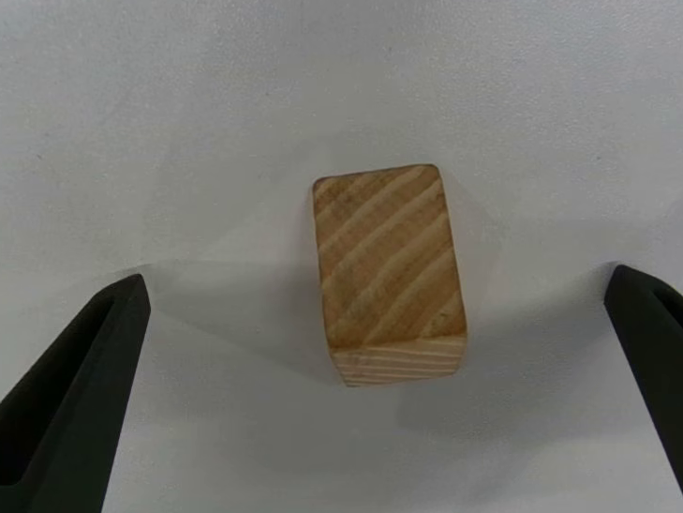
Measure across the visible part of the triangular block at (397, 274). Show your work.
Actual size ≈ 2.5 cm
Edge pixels: (319, 286), (457, 266)
Size in the image = √((457 - 319)² + (286 - 266)²) = 139 px
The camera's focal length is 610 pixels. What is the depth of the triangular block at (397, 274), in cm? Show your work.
Distance = focal length × actual size / size in the image = 610 × 2.5 / 139 = 11.0 cm
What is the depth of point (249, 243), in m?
0.124
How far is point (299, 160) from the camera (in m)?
0.116
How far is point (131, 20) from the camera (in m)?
0.105
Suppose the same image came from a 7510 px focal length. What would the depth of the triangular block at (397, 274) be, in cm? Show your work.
Distance = focal length × actual size / size in the image = 7510 × 2.5 / 139 = 135.1 cm
